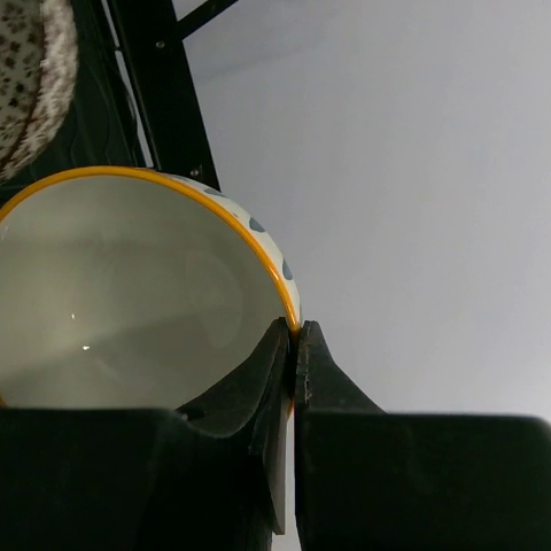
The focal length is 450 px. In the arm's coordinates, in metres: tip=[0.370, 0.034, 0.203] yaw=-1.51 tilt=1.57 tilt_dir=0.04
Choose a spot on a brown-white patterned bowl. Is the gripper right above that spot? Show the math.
Brown-white patterned bowl: at (6, 52)
Going straight down, the gripper lands at: (75, 361)
Error right in the picture ≈ -0.079 m
Error up in the picture ≈ 0.087 m
Picture right, in the arm's axes = (cos(yaw), sin(yaw)) = (cos(-1.51), sin(-1.51)) = (0.061, -0.998)
Picture up, in the arm's axes = (-sin(yaw), cos(yaw)) = (0.998, 0.061)
Move = error right × picture right + error up × picture up = -0.079 × (0.061, -0.998) + 0.087 × (0.998, 0.061) = (0.082, 0.084) m
Target = tip + move = (0.370, 0.034) + (0.082, 0.084) = (0.452, 0.118) m
Distance to move = √(0.082² + 0.084²) = 0.117 m
Lined up (within 0.02 m)? 0.117 ≥ 0.02, so no
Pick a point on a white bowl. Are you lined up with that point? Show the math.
White bowl: at (123, 286)
Going straight down, the gripper lands at: (75, 361)
Error right in the picture ≈ -0.012 m, after correcting for the viewing angle (in raw pixels, the point is right of the landing spot)
Error up in the picture ≈ 0.024 m
Picture right, in the arm's axes = (cos(yaw), sin(yaw)) = (cos(-1.51), sin(-1.51)) = (0.061, -0.998)
Picture up, in the arm's axes = (-sin(yaw), cos(yaw)) = (0.998, 0.061)
Move = error right × picture right + error up × picture up = -0.012 × (0.061, -0.998) + 0.024 × (0.998, 0.061) = (0.023, 0.013) m
Target = tip + move = (0.370, 0.034) + (0.023, 0.013) = (0.393, 0.047) m
Distance to move = √(0.023² + 0.013²) = 0.026 m
Lined up (within 0.02 m)? 0.026 ≥ 0.02, so no
